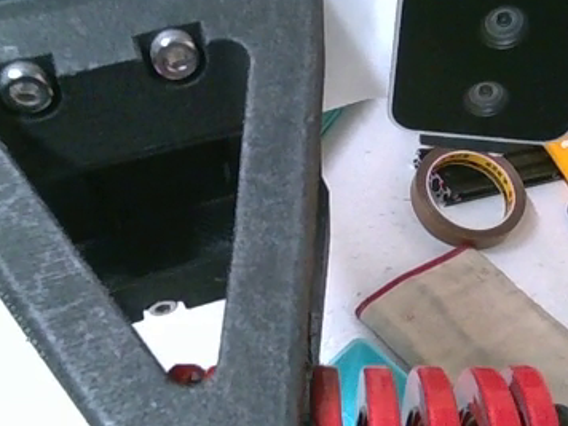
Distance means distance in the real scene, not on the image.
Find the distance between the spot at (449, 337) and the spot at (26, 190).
39.2cm
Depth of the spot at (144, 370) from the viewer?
7.4cm
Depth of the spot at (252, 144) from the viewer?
8.6cm
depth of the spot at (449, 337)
43.4cm
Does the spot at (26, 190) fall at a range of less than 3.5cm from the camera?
no
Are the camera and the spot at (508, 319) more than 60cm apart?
no
